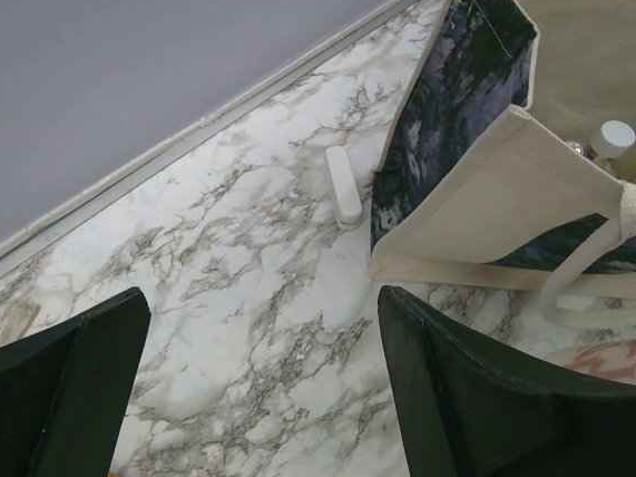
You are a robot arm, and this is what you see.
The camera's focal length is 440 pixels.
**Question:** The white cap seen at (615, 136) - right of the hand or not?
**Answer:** Yes.

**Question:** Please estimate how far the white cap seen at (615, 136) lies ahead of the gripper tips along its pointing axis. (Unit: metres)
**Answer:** Roughly 0.245 metres.

